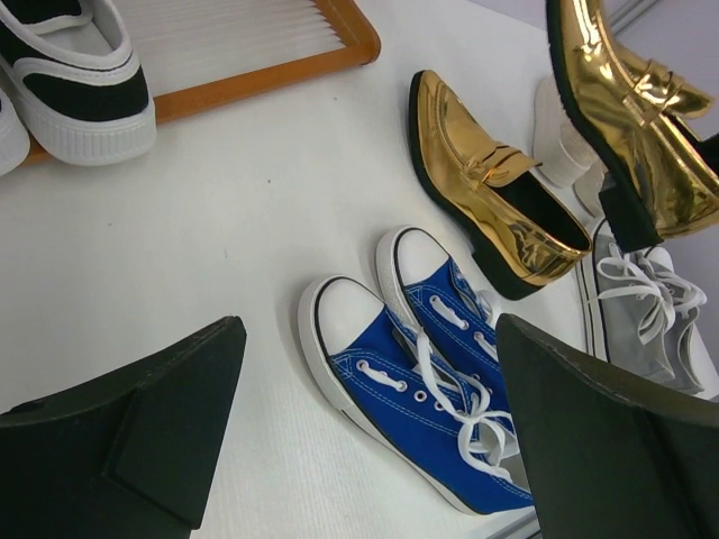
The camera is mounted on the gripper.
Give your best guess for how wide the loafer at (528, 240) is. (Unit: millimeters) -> Maybe 100 millimeters.
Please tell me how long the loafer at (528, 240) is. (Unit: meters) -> Approximately 0.282 meters.
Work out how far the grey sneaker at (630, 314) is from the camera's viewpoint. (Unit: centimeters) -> I'd estimate 53.7 centimeters.
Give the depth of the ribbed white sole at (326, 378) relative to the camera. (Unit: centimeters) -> Depth: 33.7 centimeters.
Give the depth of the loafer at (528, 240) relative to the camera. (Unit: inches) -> Estimated at 17.6 inches.
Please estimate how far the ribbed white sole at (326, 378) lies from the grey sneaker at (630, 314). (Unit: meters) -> Just about 0.410 meters.
